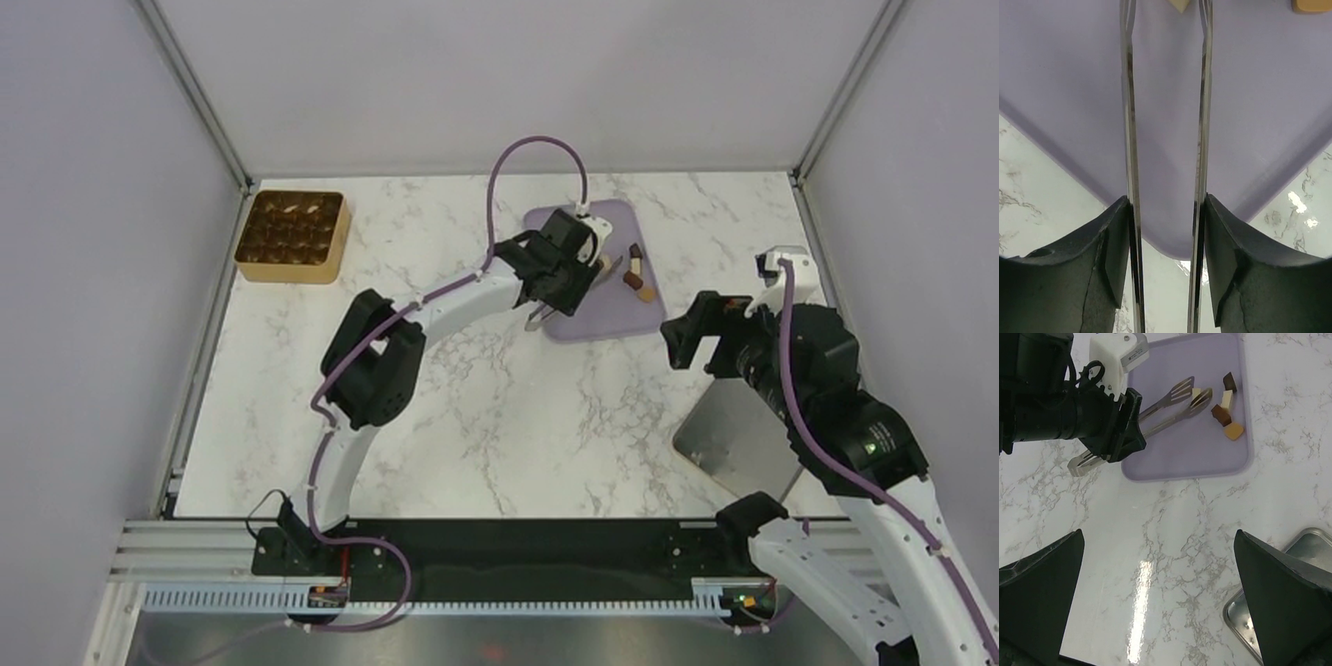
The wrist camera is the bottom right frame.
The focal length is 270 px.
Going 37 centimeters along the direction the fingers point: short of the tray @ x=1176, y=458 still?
No.
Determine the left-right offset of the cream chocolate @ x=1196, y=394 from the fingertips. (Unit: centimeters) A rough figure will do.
right by 7
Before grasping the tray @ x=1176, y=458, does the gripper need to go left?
No.
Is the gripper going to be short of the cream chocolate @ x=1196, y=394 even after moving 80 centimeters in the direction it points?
No.
